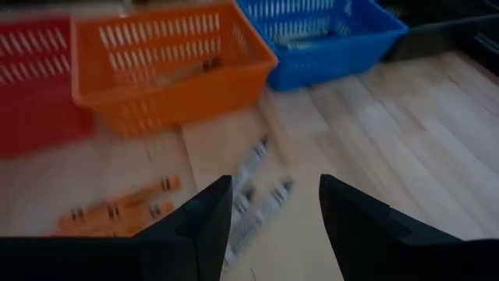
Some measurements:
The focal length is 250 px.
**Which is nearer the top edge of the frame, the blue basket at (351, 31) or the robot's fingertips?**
The blue basket at (351, 31).

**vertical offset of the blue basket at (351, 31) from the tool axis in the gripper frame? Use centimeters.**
7.4 cm up.

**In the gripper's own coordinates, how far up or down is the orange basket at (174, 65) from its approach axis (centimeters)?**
3.6 cm up.

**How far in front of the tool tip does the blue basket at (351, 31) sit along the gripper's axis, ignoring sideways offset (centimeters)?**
24.9 cm.

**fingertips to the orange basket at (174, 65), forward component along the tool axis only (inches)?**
7.7 in.

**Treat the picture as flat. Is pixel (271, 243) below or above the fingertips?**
Below.

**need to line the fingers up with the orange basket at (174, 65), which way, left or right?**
Left.

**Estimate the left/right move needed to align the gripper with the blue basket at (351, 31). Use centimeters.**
11.4 cm to the right.

